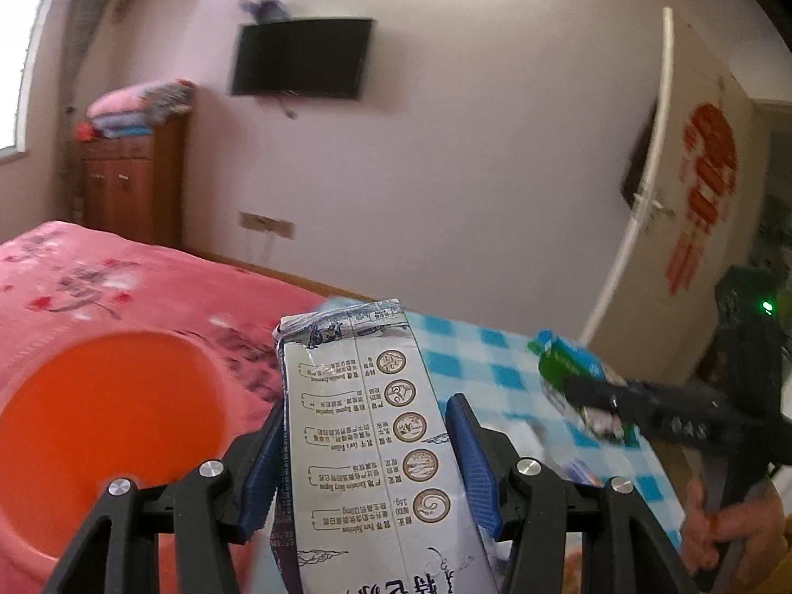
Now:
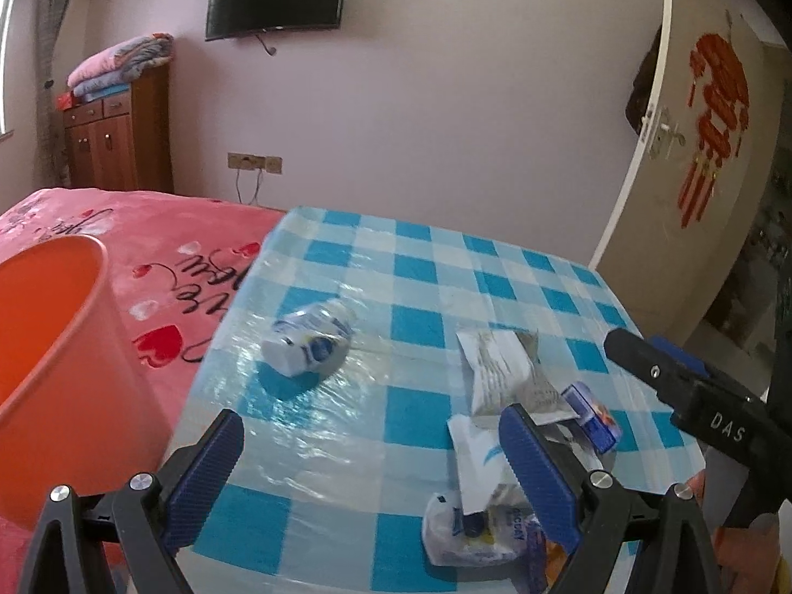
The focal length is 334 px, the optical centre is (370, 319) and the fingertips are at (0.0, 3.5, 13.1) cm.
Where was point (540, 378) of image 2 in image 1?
[547, 458]
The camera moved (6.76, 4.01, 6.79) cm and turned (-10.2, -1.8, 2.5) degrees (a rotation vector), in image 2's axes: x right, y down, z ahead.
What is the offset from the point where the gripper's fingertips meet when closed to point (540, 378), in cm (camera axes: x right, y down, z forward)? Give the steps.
In image 1: (547, 458)
Lens distortion: too large to triangulate
Estimated depth ~ 24.8 cm
Right of the camera ~ 14.1 cm
Down from the camera ~ 4.9 cm
Offset = (right, down, depth) - fingertips = (14.1, 4.9, 24.8) - (0.0, 3.5, 13.1) = (14.1, 1.4, 11.7) cm
Between the fingers? no
